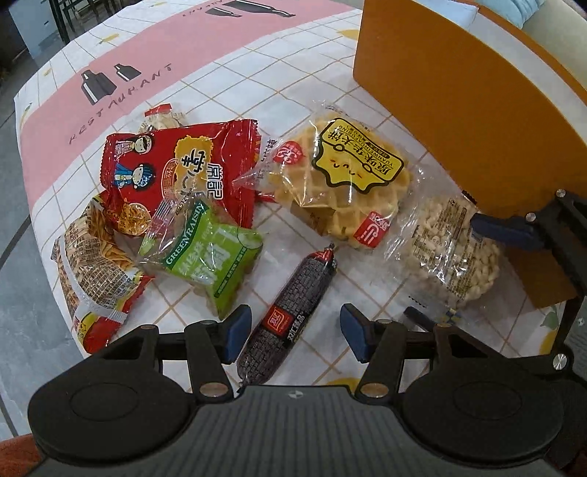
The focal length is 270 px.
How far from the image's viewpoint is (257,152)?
0.191 meters

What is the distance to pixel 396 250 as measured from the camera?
179 millimetres

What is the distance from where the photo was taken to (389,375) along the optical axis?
6.6 cm

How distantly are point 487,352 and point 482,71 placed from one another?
0.556 ft

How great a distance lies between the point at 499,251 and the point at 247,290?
17.7 cm

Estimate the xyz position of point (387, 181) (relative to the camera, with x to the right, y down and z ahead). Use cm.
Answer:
(5.7, -3.9, 15.9)

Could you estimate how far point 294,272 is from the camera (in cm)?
15.9

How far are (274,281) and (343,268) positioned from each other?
45mm

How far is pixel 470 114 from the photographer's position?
0.152 meters

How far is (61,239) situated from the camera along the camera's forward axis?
138 millimetres

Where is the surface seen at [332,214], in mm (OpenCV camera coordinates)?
(21, -18, 156)

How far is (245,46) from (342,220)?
0.974ft

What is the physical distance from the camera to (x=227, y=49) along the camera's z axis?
0.286 m

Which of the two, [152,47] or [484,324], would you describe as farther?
[152,47]

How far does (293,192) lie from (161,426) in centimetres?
13.6

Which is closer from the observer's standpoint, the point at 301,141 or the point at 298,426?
the point at 298,426

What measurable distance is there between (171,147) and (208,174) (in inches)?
1.39

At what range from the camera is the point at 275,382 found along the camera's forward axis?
0.493ft

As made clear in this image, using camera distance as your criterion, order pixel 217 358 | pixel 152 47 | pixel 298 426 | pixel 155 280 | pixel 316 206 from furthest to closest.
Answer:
pixel 152 47 > pixel 155 280 > pixel 316 206 > pixel 217 358 > pixel 298 426

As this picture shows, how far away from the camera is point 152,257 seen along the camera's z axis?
0.505ft

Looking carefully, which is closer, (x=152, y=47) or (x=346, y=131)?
(x=346, y=131)

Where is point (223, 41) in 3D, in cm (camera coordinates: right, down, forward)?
(-10.0, -28.6, 29.7)

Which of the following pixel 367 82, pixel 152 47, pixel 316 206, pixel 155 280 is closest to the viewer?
pixel 316 206
